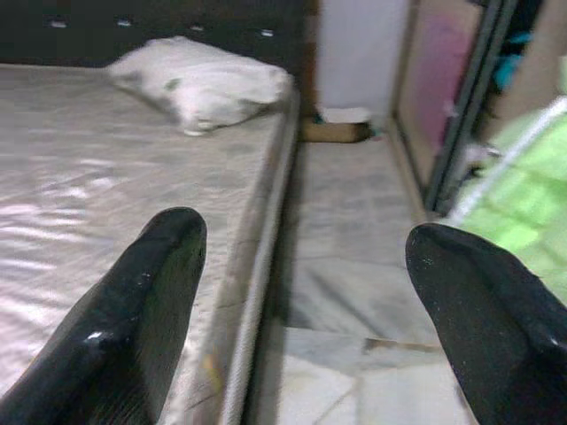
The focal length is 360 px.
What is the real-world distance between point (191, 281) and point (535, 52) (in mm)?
1110

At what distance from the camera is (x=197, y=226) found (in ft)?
0.311

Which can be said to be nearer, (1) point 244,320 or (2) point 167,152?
(1) point 244,320

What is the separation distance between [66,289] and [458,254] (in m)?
0.601

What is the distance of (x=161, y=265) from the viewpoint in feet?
0.228

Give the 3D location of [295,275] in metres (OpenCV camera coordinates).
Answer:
(0.029, 0.186, 1.090)

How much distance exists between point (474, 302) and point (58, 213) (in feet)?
2.544

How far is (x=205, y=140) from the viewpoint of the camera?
931 millimetres

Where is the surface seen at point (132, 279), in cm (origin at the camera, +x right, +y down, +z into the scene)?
(-2.7, 1.2, 6.5)

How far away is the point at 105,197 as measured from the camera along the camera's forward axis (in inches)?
28.87

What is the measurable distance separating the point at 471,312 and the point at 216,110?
94.2 cm

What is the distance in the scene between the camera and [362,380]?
856mm

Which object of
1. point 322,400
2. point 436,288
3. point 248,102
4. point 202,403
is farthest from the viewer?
point 248,102

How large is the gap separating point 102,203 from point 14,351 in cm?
35.0

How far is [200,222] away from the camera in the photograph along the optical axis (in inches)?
3.85

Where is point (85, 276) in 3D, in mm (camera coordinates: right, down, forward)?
(-313, 98, 566)

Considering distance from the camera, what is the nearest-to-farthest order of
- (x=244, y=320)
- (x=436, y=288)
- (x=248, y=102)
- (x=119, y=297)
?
(x=119, y=297), (x=436, y=288), (x=244, y=320), (x=248, y=102)

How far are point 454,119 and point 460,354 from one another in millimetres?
1068

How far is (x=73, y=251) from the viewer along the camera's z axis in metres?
0.608

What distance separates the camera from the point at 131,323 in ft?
0.193

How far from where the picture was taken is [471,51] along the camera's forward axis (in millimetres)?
924

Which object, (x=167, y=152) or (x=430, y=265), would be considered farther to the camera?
(x=167, y=152)
